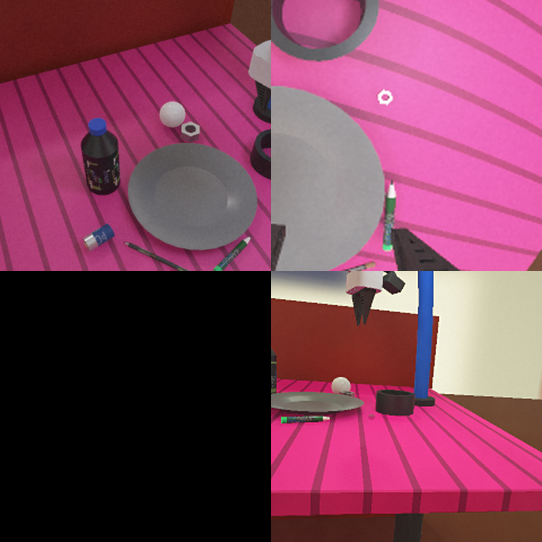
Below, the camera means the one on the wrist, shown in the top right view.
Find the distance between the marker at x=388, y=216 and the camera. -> 31.5cm
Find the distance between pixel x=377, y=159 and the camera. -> 28.4cm
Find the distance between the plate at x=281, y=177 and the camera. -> 28.0cm
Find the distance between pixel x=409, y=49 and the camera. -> 28.0cm
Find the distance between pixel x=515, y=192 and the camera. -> 36.3cm
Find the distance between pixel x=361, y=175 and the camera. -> 29.2cm
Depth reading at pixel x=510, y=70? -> 31.2cm
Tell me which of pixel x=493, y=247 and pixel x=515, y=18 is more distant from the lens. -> Pixel x=493, y=247
